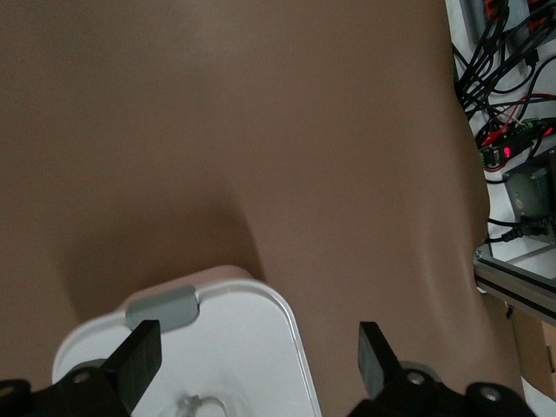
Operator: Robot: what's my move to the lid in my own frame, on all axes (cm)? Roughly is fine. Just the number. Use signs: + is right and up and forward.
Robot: (-3, -10, 16)
